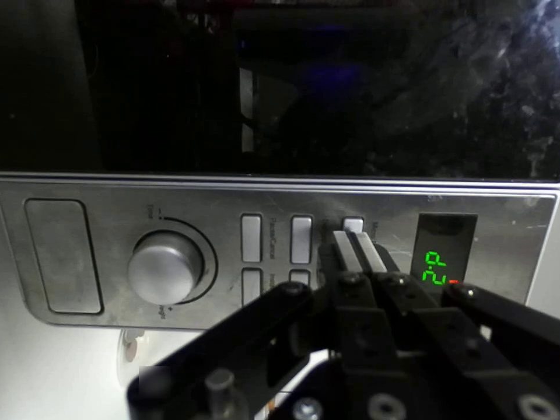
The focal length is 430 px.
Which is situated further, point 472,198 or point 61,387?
point 61,387

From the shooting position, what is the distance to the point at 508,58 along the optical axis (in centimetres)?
15.7

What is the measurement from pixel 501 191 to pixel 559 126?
0.103 ft

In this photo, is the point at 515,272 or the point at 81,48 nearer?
the point at 81,48

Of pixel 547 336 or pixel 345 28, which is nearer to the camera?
pixel 547 336

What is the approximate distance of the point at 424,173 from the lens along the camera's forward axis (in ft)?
0.576

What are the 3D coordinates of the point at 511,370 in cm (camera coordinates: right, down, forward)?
(4.8, 3.3, 8.8)

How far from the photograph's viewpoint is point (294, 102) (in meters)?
0.169

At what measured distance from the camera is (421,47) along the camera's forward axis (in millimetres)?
158

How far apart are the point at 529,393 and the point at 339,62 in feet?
0.409

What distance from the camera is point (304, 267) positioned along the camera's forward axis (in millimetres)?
195

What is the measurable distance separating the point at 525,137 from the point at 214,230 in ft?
0.437

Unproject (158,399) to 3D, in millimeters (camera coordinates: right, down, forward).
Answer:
(-23, 36, 81)

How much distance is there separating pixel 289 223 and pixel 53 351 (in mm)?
185

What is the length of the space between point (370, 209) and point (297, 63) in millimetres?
67

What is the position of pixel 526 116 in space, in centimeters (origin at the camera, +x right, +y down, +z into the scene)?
(9.5, -3.6, 16.4)

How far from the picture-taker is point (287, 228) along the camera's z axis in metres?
0.188

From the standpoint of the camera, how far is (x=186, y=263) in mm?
186

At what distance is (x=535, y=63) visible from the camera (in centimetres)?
15.7

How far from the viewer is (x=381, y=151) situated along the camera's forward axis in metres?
0.174

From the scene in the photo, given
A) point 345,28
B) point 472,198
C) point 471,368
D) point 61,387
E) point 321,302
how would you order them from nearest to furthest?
1. point 471,368
2. point 321,302
3. point 345,28
4. point 472,198
5. point 61,387

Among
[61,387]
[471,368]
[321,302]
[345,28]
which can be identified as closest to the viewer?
[471,368]
